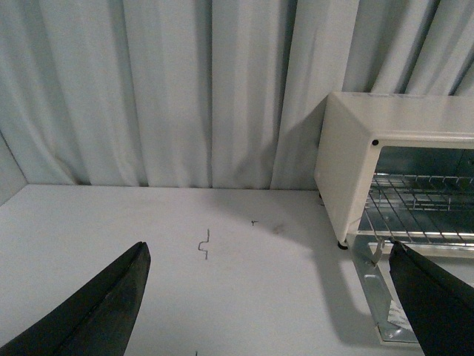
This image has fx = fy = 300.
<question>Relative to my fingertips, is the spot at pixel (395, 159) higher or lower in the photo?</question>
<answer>higher</answer>
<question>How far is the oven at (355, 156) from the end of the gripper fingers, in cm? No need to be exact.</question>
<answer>approx. 33 cm</answer>
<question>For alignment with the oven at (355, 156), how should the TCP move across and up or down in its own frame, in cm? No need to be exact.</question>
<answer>right: 15 cm and down: 10 cm</answer>
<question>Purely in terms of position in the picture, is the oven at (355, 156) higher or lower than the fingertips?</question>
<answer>higher</answer>
